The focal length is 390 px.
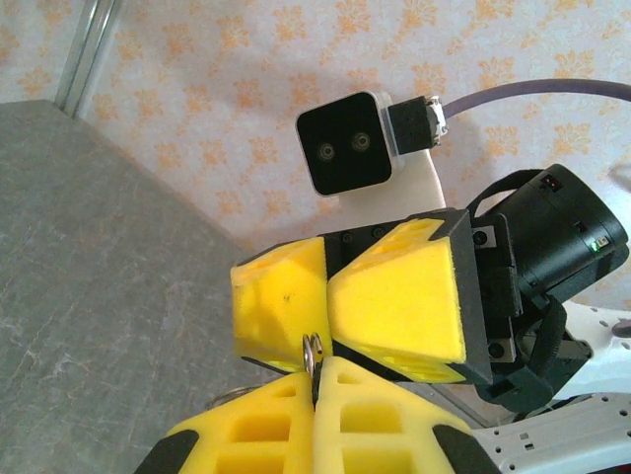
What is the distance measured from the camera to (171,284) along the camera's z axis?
0.542 metres

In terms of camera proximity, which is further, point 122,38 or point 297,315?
point 122,38

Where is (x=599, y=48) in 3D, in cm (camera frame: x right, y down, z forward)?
(37.8, -24.7, 50.2)

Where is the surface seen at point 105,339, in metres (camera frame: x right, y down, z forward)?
(-0.229, 0.113, 0.429)

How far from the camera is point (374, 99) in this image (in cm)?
17.1

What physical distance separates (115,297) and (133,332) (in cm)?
5.2

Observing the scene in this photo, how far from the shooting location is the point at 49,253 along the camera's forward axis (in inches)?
18.23

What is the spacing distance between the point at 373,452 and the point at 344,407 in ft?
0.041

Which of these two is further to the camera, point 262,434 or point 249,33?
point 249,33

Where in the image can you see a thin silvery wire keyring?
[313,350]

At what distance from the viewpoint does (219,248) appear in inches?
26.16

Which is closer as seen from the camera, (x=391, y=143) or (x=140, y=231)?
(x=391, y=143)

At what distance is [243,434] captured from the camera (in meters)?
0.066

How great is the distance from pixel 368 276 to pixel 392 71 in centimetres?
54.9

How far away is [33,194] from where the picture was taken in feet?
1.673

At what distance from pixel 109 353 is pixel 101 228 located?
196 mm

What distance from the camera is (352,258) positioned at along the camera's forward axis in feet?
0.596

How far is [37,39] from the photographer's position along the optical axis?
0.579 meters
